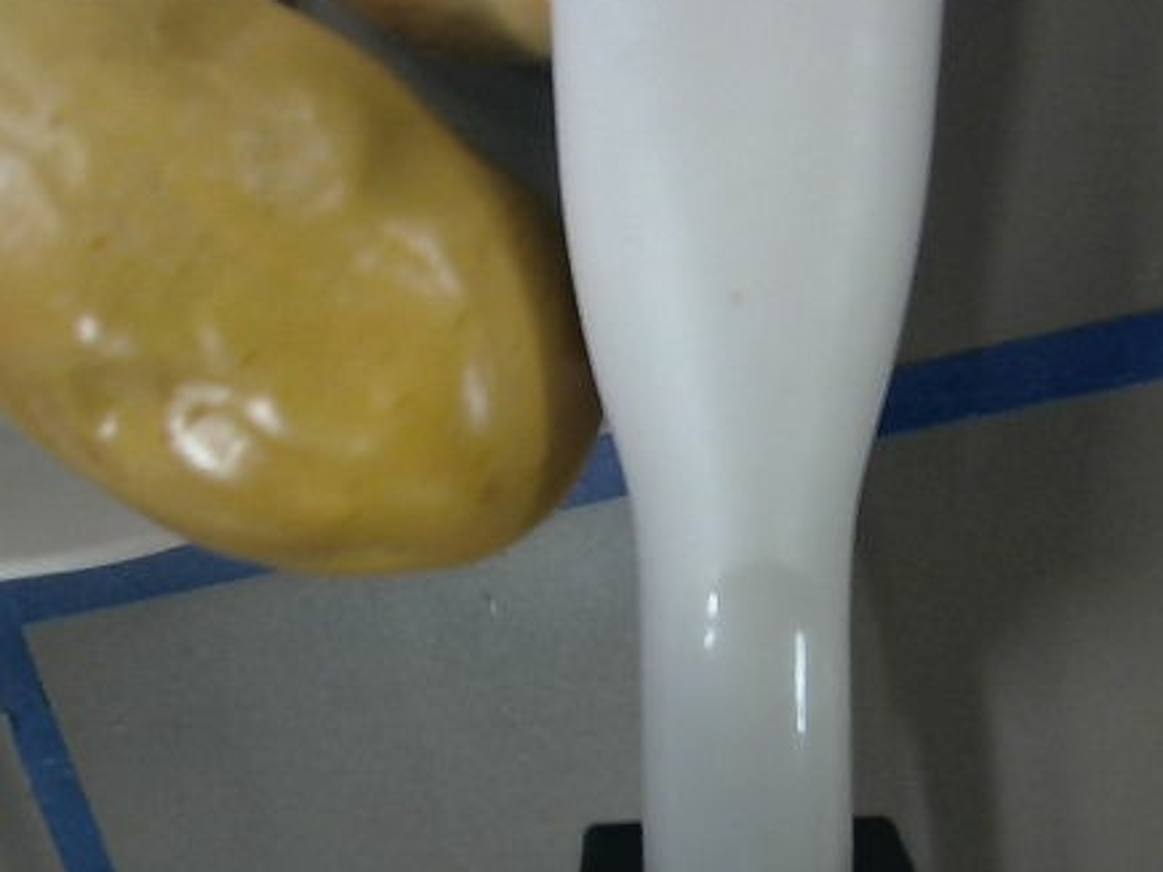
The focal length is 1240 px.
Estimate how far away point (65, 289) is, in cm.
13.5
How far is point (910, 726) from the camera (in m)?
0.20
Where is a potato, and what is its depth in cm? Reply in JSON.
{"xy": [188, 230], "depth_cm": 13.4}
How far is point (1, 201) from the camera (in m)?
0.13
